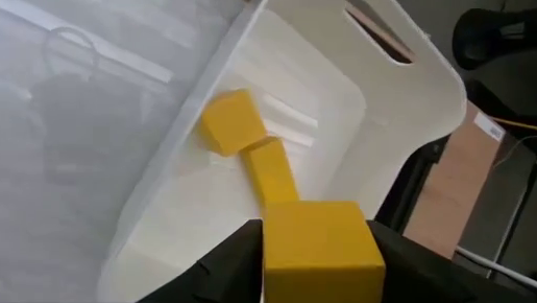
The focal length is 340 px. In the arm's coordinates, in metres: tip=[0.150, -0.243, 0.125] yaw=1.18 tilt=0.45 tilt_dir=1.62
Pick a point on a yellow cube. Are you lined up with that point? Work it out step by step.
Yellow cube: pixel (266, 159)
Going straight down, the gripper lands at: (308, 237)
Error right in the picture ≈ 0.032 m (measured in the arm's xy plane; from this camera angle, the point appears left of the landing spot)
Error up in the picture ≈ 0.012 m
Picture right, in the arm's axes = (cos(yaw), sin(yaw)) = (cos(1.18), sin(1.18)) = (0.381, 0.925)
Picture up, in the arm's axes = (-sin(yaw), cos(yaw)) = (-0.925, 0.381)
Move = error right × picture right + error up × picture up = 0.032 × (0.381, 0.925) + 0.012 × (-0.925, 0.381) = (0.001, 0.034) m
Goal = tip + move = (0.150, -0.243) + (0.001, 0.034) = (0.151, -0.209) m
Length of the move = √(0.001² + 0.034²) = 0.034 m
Lined up (within 0.02 m)? 0.034 ≥ 0.02, so no
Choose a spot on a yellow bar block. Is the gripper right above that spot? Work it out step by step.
Yellow bar block: pixel (323, 259)
Going straight down, the gripper lands at: (308, 237)
Error right in the picture ≈ -0.009 m (measured in the arm's xy plane; from this camera angle, the point appears right of the landing spot)
Error up in the picture ≈ 0.003 m
Picture right, in the arm's axes = (cos(yaw), sin(yaw)) = (cos(1.18), sin(1.18)) = (0.381, 0.925)
Picture up, in the arm's axes = (-sin(yaw), cos(yaw)) = (-0.925, 0.381)
Move = error right × picture right + error up × picture up = -0.009 × (0.381, 0.925) + 0.003 × (-0.925, 0.381) = (-0.006, -0.007) m
Goal = tip + move = (0.150, -0.243) + (-0.006, -0.007) = (0.144, -0.250) m
Length of the move = √((-0.006)² + (-0.007)²) = 0.009 m
Lined up (within 0.02 m)? 0.009 < 0.02, so yes
